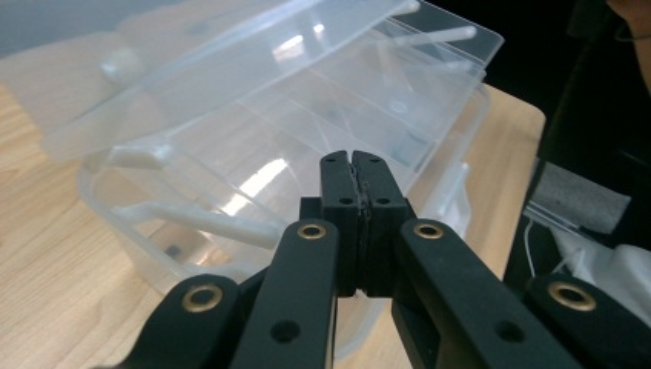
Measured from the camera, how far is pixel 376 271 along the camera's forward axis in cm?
8.7

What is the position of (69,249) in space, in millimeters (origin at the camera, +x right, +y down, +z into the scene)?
(-201, 51, 259)

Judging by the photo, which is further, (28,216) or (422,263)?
(28,216)

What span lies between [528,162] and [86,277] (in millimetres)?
495

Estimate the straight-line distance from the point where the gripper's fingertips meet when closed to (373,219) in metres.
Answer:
0.03

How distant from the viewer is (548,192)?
4.989 feet

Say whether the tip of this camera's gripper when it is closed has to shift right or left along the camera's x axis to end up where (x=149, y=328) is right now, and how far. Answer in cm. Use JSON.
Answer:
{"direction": "left", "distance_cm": 3.3}

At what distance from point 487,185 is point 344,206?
0.36m

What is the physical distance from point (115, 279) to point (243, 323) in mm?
241

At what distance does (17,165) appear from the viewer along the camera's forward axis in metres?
0.30

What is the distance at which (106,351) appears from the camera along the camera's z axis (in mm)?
221

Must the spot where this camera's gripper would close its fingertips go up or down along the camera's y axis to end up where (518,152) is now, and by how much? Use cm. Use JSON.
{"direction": "up", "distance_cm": 3.8}

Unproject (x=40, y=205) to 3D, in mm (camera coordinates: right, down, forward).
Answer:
(-241, 17, 279)

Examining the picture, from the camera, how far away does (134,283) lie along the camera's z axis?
0.25 m

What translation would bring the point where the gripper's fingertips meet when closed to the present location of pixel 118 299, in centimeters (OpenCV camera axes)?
(-15.6, 8.8, 13.5)

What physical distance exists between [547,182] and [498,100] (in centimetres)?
130.0

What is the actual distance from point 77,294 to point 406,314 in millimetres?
262

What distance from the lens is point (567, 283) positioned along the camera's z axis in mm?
61

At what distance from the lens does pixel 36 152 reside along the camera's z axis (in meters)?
0.31

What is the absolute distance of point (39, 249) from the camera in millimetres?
255

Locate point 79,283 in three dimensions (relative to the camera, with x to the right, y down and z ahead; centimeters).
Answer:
(-18.3, 7.3, 24.5)

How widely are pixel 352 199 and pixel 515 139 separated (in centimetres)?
46.5

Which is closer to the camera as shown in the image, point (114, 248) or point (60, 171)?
point (114, 248)

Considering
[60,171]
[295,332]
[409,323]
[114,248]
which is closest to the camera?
[295,332]

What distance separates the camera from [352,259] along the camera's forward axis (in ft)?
0.28

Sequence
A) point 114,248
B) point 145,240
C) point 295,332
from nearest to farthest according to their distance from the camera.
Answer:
point 295,332 → point 145,240 → point 114,248
